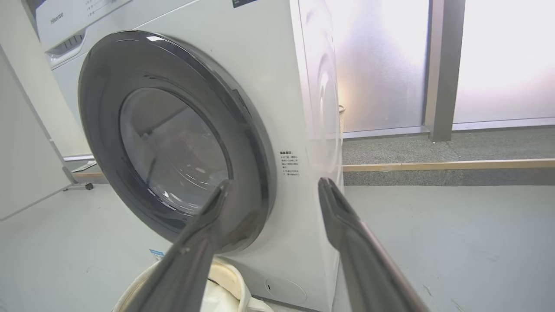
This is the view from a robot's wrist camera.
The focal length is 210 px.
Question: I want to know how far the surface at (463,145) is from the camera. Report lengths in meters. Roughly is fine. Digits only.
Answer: 1.02

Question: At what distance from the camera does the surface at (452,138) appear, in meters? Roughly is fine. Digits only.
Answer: 1.10

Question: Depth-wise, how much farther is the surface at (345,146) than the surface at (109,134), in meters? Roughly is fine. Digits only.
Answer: 0.75

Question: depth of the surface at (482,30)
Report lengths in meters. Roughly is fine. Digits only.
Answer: 0.92

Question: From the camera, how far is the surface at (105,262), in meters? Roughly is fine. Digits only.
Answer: 0.95

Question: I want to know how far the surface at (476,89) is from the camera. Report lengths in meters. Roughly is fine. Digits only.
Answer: 1.04

